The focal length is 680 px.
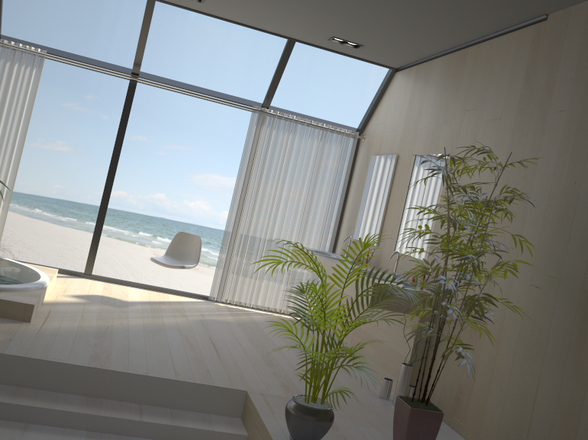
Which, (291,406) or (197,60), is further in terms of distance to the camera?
(197,60)

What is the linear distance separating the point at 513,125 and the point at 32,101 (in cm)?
450

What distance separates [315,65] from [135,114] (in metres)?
4.71

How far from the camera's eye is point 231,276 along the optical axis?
23.2ft

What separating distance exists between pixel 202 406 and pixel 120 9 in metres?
14.2

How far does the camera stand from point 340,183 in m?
7.26

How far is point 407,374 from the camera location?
15.2 ft

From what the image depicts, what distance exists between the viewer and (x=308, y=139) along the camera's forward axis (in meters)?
7.20

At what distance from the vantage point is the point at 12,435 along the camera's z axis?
3.47m

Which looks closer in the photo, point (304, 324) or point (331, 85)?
point (304, 324)

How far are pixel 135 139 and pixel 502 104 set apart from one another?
43.8 ft

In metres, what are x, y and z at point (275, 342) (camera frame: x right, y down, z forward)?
(-0.16, 1.04, 5.82)

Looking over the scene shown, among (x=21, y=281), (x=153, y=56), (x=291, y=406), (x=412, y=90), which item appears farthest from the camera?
(x=153, y=56)

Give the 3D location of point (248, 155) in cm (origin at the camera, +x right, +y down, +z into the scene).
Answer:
(-47, -67, 702)

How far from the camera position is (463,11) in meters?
4.62

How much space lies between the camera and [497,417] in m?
3.99

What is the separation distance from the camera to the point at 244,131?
1723cm

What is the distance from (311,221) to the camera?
725cm

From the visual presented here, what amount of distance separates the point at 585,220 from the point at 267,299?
4.15 m

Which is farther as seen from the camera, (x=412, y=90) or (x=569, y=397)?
(x=412, y=90)

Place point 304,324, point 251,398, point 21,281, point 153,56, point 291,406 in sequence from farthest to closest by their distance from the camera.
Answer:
point 153,56 → point 21,281 → point 251,398 → point 291,406 → point 304,324

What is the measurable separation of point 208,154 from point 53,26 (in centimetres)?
476

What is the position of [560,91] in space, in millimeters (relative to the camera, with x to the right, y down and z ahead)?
(1602, -777, 4021)
